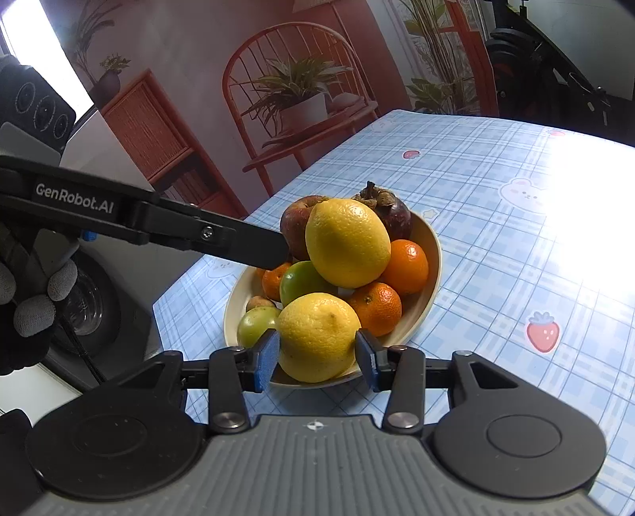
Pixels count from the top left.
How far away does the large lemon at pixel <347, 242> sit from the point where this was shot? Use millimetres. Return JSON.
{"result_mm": 179}
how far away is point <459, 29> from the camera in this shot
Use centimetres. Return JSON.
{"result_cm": 67.1}
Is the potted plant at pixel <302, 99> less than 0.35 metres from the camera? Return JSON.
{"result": false}
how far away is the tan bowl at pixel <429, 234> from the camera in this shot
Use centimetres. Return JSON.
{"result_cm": 21.4}
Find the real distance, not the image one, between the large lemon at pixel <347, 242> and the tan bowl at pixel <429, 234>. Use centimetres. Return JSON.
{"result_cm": 7.7}
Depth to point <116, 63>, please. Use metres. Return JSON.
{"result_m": 0.552}
